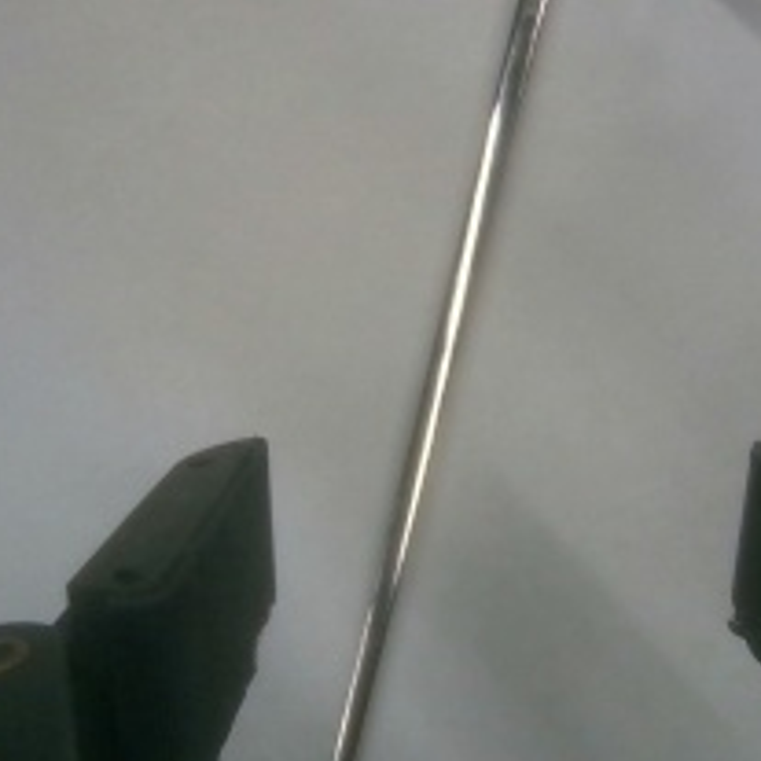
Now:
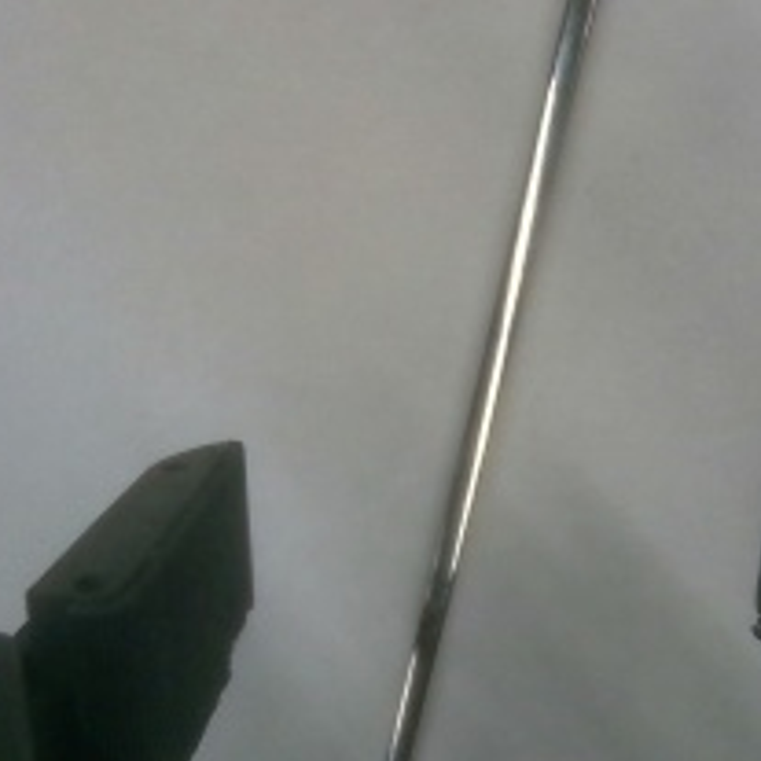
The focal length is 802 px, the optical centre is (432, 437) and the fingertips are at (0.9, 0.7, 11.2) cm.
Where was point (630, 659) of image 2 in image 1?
[560, 674]
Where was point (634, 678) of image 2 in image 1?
[563, 692]
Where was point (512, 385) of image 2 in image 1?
[456, 393]
